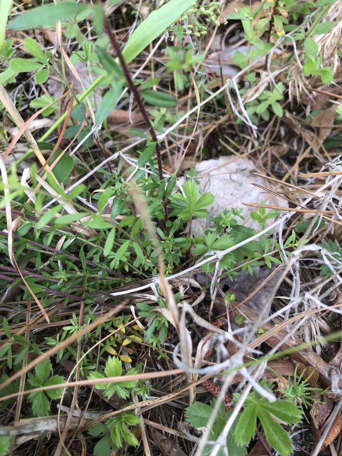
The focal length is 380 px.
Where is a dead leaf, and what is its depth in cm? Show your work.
Position in the image: (288, 343)
Edge pixels: (232, 308), (330, 381)
Apparent size = sqrt((330 - 232)^2 + (381 - 308)^2) = 122 px
Real size: about 9.3 cm
Depth = focal length * real size / apparent size = 380 * 9.3 / 122 = 29.0 cm
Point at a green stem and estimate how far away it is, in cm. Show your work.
Position in the image: (62, 117)
Edge pixels: (16, 166), (103, 74)
Apparent size = sqrt((103 - 16)^2 + (166 - 74)^2) = 127 px
Real size: about 9.6 cm
Depth = focal length * real size / apparent size = 380 * 9.6 / 127 = 28.7 cm
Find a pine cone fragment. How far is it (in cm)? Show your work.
Position in the image: (217, 392)
Edge pixels: (204, 380), (232, 406)
Apparent size = sqrt((232 - 204)^2 + (406 - 380)^2) = 38 px
Real size: about 2.7 cm
Depth = focal length * real size / apparent size = 380 * 2.7 / 38 = 27.0 cm
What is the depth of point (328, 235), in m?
0.34
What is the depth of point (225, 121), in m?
0.39
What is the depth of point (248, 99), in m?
0.38
